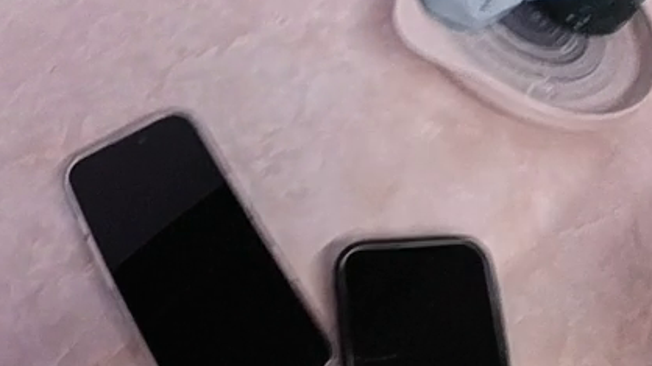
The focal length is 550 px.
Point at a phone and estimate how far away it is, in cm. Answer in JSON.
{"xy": [233, 338], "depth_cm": 22.8}
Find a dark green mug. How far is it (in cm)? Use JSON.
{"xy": [598, 11], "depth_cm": 30.9}
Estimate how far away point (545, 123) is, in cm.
29.4
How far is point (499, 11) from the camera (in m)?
0.294
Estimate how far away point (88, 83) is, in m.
0.289
